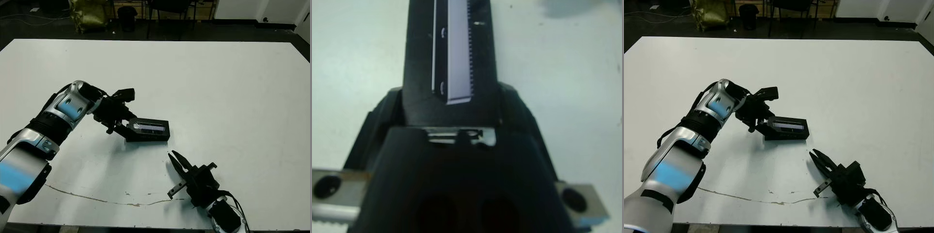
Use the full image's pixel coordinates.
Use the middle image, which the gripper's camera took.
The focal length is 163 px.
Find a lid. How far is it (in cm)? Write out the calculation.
Location: (449, 22)
Edge pixels: (406, 47), (493, 47)
Size in the image = 493 − 406 = 87 px
True size ≈ 5.4 cm
Distance = focal length × true size ÷ size in the image = 163 × 5.4 ÷ 87 = 10.1 cm
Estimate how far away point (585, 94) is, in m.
0.146
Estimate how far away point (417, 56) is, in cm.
9.9
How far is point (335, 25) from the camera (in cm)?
13.2
